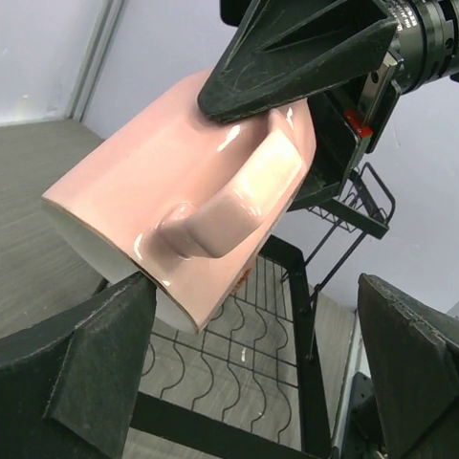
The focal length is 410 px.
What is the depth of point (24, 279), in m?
0.476
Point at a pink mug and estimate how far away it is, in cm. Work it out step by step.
Location: (168, 205)
Opposite edges: (125, 125), (266, 238)
Apparent size = √((266 - 125)² + (238 - 125)²) = 181 px
True size ≈ 6.6 cm
Depth = focal length × true size / apparent size = 410 × 6.6 / 181 = 15.0 cm
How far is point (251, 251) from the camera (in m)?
0.155
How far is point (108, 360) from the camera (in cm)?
10.4
